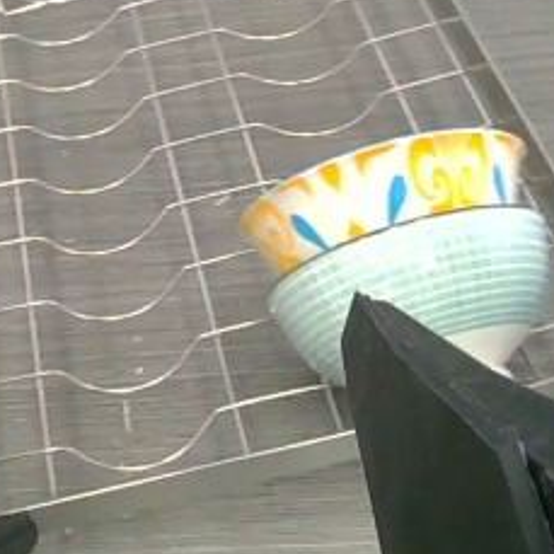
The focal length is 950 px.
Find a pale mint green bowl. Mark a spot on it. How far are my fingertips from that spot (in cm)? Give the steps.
Where the fingertips would meet: pixel (135, 321), depth: about 14.9 cm
Pale mint green bowl: pixel (465, 269), depth: about 33.2 cm
Forward = object depth - fingertip depth = 33.2 - 14.9 = 18.3 cm
Right of the fingertips: about 11.3 cm
Down from the fingertips: about 0.4 cm
Distance = sqrt(forward^2 + right^2 + down^2) = sqrt(18.3^2 + 11.3^2 + 0.4^2) = 21.5 cm
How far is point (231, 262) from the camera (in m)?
0.503
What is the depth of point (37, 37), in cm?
63.1
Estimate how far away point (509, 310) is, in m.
0.341
